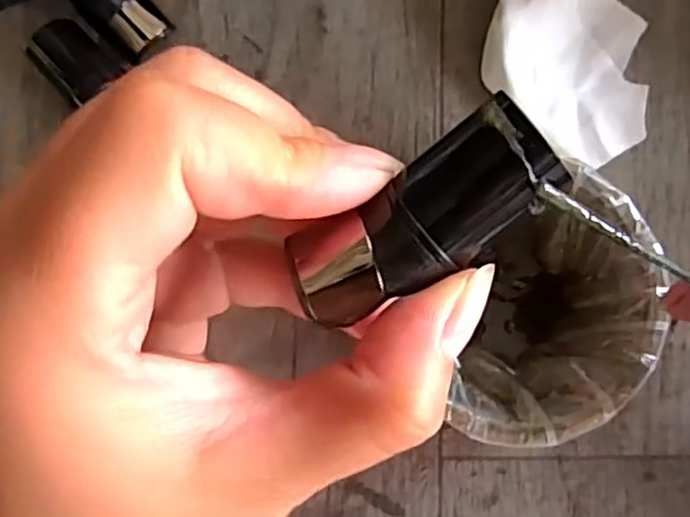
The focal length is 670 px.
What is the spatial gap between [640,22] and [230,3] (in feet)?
0.513

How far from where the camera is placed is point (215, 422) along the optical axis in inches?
4.76

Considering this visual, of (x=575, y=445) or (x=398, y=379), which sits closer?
(x=398, y=379)

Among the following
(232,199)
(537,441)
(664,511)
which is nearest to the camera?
(232,199)

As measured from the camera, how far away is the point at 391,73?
0.254 m

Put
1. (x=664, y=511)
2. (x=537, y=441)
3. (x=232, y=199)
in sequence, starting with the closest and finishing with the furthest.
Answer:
(x=232, y=199) < (x=537, y=441) < (x=664, y=511)

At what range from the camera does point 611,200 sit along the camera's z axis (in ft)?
0.655

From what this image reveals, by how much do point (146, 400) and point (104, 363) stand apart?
1.1 cm

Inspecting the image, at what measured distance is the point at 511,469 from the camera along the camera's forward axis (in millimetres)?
241

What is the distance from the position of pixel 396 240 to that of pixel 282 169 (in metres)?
0.025

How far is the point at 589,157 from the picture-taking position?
240 millimetres

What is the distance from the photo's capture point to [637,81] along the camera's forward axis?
0.250 metres

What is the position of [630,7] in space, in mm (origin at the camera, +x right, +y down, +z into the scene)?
(111, -98, 254)

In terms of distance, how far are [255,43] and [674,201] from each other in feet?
0.553

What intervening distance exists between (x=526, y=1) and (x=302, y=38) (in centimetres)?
8.4

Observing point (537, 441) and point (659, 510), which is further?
point (659, 510)

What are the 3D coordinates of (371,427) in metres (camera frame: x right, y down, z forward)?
(0.005, 0.029, 0.116)

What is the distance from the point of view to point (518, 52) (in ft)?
0.781

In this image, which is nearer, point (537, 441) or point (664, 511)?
point (537, 441)

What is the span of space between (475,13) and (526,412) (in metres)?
0.150

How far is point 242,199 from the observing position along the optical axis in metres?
0.105

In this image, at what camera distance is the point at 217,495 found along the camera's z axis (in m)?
0.119

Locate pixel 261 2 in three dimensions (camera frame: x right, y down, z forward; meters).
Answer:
(-0.031, -0.097, 0.256)
